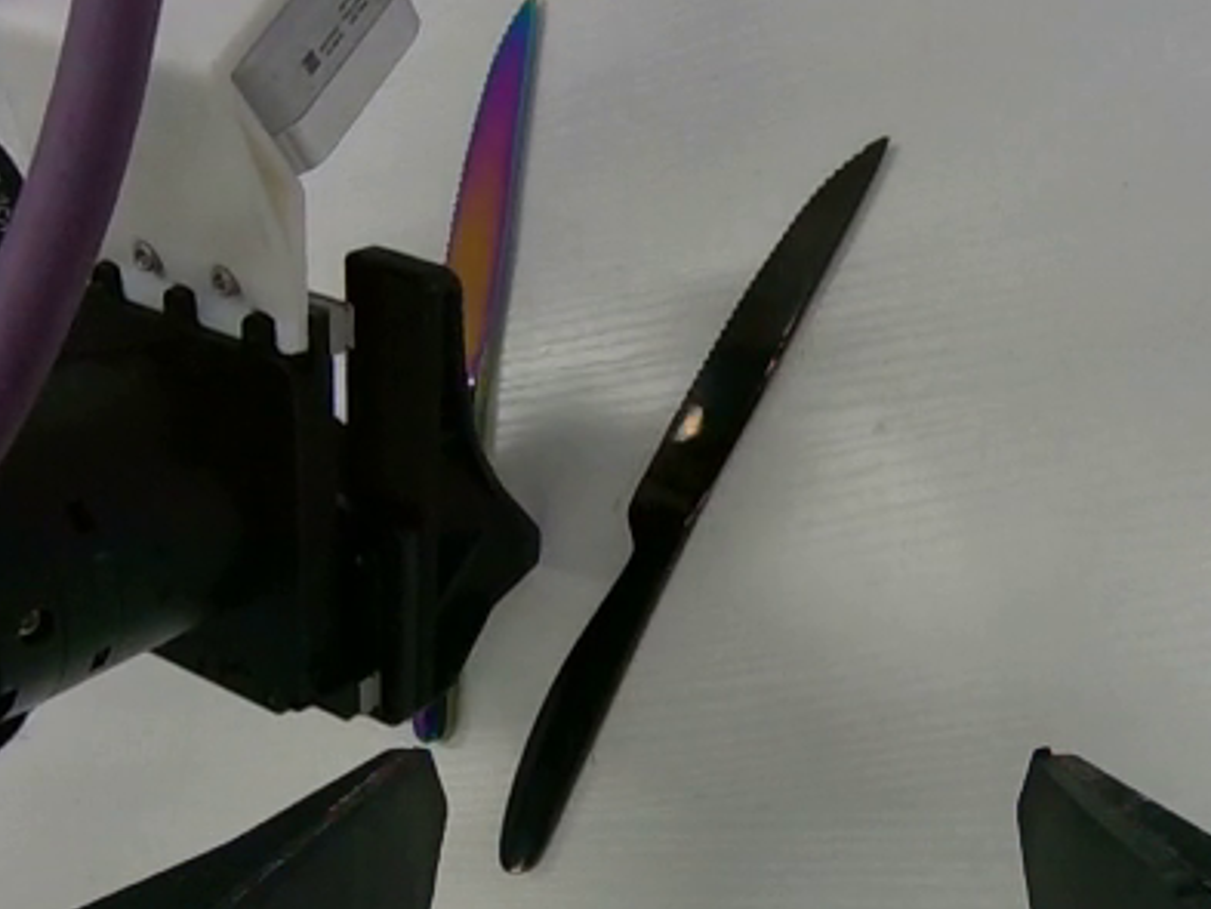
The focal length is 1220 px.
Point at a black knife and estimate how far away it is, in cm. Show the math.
Pixel: (673, 491)
Edges: (499, 856), (836, 170)
Span in the image = sqrt((836 - 499)^2 + (856 - 170)^2) = 764 px
True span: about 20.3 cm
Distance from the camera = focal length * true span / span in the image = 1220 * 20.3 / 764 = 32.4 cm
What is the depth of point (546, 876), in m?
0.330
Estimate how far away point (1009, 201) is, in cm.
29.9
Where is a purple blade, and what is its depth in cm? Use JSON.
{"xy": [494, 183], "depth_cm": 34.7}
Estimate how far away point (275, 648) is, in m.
0.249
